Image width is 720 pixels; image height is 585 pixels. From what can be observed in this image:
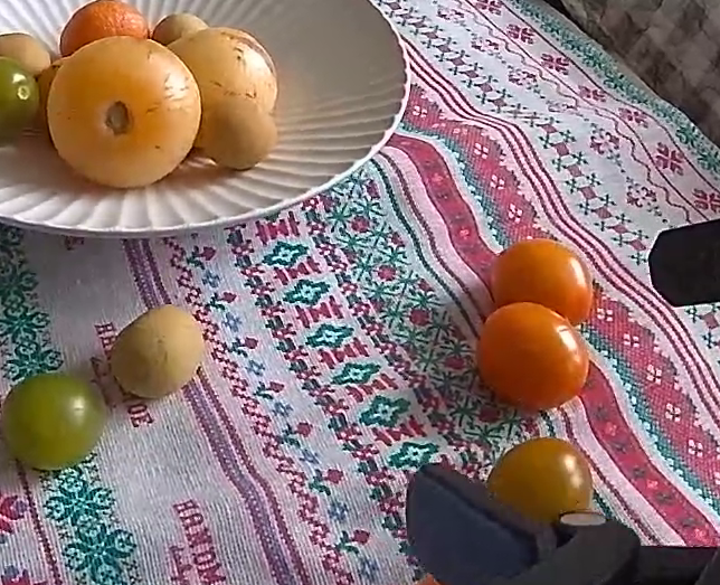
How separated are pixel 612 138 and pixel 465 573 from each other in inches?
11.08

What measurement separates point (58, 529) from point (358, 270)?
0.14 metres

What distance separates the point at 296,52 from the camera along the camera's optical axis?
33.8 cm

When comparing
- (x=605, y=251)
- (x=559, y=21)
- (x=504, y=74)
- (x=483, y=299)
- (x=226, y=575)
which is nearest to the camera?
(x=226, y=575)

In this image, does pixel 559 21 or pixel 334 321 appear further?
pixel 559 21

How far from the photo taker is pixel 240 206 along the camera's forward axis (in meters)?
0.25

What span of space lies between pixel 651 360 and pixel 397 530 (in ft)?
0.37

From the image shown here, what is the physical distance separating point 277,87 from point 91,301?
0.12 meters

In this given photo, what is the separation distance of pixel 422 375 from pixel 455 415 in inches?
0.67

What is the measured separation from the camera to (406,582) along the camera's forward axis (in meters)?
0.21

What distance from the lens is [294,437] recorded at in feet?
0.78

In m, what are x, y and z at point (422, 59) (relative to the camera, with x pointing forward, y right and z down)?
(0.386, 0.032, -0.109)

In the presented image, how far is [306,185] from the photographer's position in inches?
10.16

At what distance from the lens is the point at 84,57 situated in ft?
0.82

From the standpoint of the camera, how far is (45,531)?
20.2 cm

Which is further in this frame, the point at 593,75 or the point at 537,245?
the point at 593,75

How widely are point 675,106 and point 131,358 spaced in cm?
32.8

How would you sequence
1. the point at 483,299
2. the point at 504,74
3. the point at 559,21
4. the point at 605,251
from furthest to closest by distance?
the point at 559,21
the point at 504,74
the point at 605,251
the point at 483,299

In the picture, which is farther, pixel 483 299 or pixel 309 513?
pixel 483 299

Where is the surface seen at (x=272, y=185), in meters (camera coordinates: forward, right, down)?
(0.266, -0.028, -0.034)

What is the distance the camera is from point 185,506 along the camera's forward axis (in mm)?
214

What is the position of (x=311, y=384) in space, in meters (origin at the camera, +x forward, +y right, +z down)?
(0.255, -0.015, 0.028)

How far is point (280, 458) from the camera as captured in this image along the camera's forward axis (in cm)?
23.2
